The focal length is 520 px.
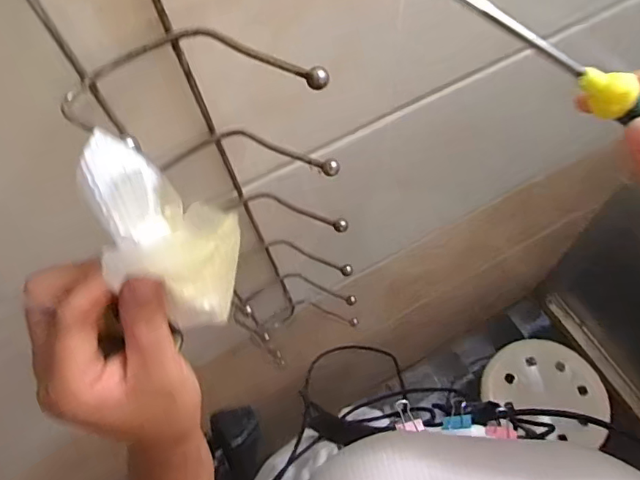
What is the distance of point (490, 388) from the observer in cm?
118.6

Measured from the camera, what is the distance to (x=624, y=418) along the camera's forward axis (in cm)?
132.1

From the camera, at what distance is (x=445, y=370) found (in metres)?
1.519

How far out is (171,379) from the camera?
0.243 m

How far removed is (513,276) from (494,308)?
4.50 inches

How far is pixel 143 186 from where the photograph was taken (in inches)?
8.45

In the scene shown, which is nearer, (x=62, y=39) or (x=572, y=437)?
(x=62, y=39)

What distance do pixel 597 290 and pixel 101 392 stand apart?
4.619ft

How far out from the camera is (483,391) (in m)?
1.191

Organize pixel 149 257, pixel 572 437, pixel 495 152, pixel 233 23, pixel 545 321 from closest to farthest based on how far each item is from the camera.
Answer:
pixel 149 257 → pixel 233 23 → pixel 495 152 → pixel 572 437 → pixel 545 321

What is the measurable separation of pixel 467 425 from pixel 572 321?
118.3cm

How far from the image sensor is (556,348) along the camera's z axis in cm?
120.5

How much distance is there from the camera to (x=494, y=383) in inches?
46.79

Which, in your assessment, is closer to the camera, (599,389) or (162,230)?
(162,230)

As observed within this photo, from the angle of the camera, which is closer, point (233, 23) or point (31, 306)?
point (31, 306)

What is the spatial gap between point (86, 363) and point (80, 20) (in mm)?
157

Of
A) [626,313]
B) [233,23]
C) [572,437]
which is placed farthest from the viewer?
[626,313]

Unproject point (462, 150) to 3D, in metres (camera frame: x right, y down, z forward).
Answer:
(0.262, -0.165, 0.952)

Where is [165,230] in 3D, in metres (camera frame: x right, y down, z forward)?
(-0.068, -0.004, 0.230)

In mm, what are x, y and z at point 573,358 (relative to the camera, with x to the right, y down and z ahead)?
(580, 272, 1184)

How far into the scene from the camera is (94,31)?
24.7cm

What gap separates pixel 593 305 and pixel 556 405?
371 millimetres

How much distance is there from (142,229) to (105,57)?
10.4cm
